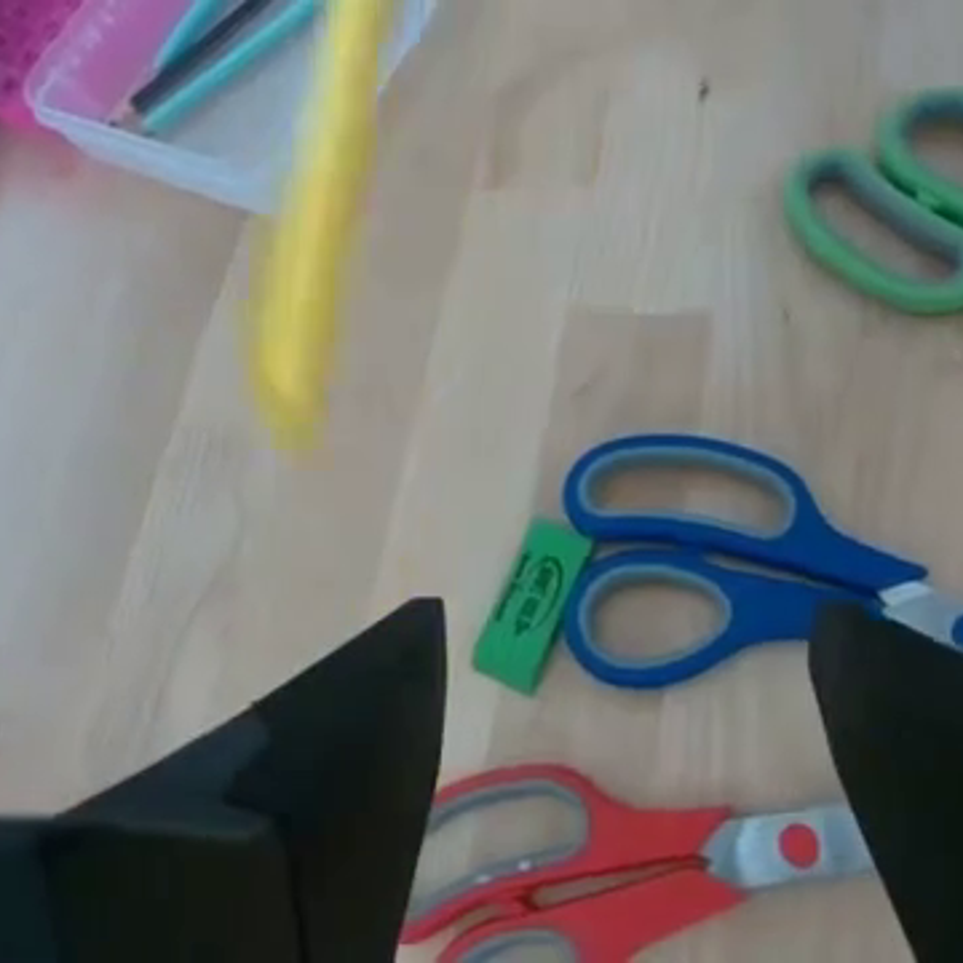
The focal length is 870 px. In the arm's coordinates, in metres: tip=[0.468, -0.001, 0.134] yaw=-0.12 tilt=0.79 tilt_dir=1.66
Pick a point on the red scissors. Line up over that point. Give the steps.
Red scissors: pixel (694, 857)
Where the gripper would land: (701, 763)
Error right in the image ≈ -0.003 m
Error up in the image ≈ -0.023 m
Image right, in the arm's axes = (cos(yaw), sin(yaw)) = (cos(-0.12), sin(-0.12)) = (0.993, -0.120)
Image up, in the arm's axes = (-sin(yaw), cos(yaw)) = (0.120, 0.993)
Move = error right · image right + error up · image up = -0.003 · (0.993, -0.120) + (-0.023) · (0.120, 0.993) = (-0.006, -0.022) m
New position = tip + move = (0.468, -0.001) + (-0.006, -0.022) = (0.462, -0.023) m
Distance to move = √((-0.006)² + (-0.022)²) = 0.023 m
Lined up before the move (within 0.02 m)? 0.023 ≥ 0.02, so no
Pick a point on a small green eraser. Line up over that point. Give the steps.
Small green eraser: pixel (514, 643)
Where the gripper would land: (701, 763)
Error right in the image ≈ -0.050 m
Error up in the image ≈ 0.034 m
Image right, in the arm's axes = (cos(yaw), sin(yaw)) = (cos(-0.12), sin(-0.12)) = (0.993, -0.120)
Image up, in the arm's axes = (-sin(yaw), cos(yaw)) = (0.120, 0.993)
Move = error right · image right + error up · image up = -0.050 · (0.993, -0.120) + 0.034 · (0.120, 0.993) = (-0.046, 0.040) m
New position = tip + move = (0.468, -0.001) + (-0.046, 0.040) = (0.422, 0.039) m
Distance to move = √((-0.046)² + 0.040²) = 0.061 m
Lined up before the move (within 0.02 m)? 0.061 ≥ 0.02, so no
